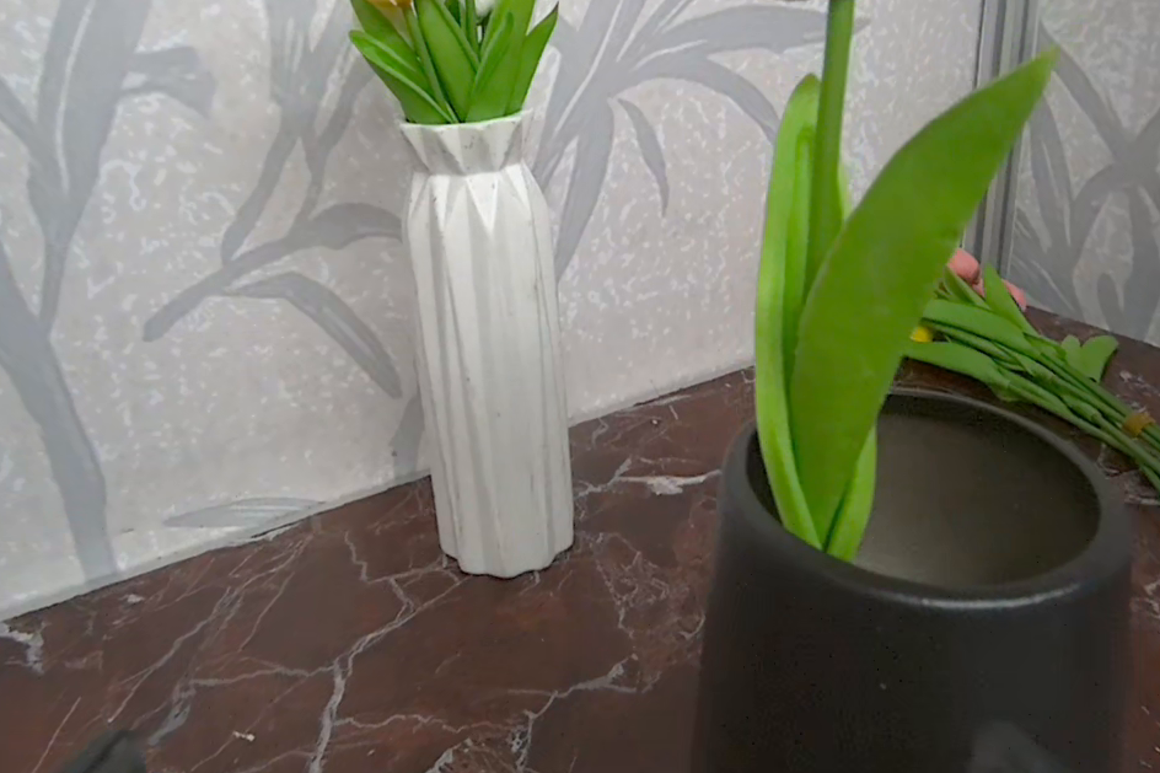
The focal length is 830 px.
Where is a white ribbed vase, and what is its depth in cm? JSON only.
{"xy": [473, 211], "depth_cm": 40.8}
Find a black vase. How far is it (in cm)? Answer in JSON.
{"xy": [858, 663], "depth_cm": 13.1}
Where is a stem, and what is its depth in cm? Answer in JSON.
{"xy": [825, 150], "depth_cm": 17.0}
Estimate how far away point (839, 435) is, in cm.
16.0
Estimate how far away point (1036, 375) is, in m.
0.596
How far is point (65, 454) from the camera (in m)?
0.511
